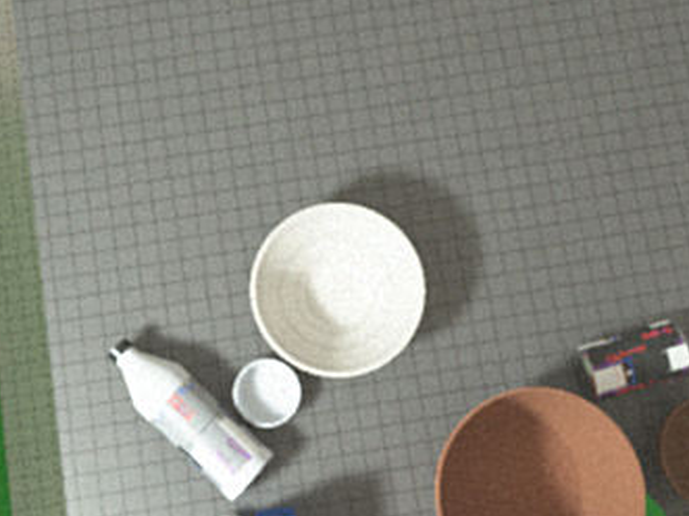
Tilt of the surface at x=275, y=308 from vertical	38 deg
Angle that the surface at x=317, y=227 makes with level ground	52 deg
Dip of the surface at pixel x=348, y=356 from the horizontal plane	52 deg
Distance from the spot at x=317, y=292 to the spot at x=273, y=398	0.14 meters
